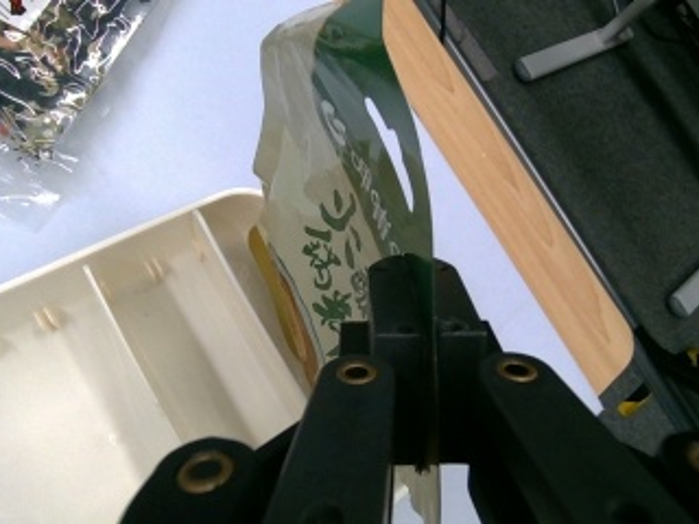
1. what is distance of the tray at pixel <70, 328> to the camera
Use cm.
22.9
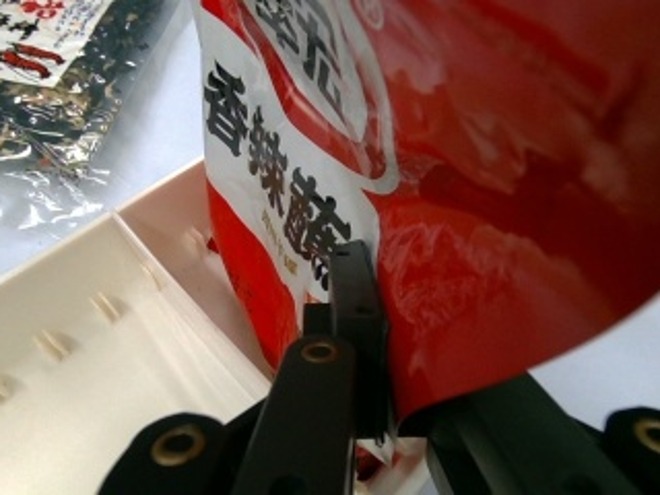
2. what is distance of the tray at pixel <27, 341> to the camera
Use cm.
17.8
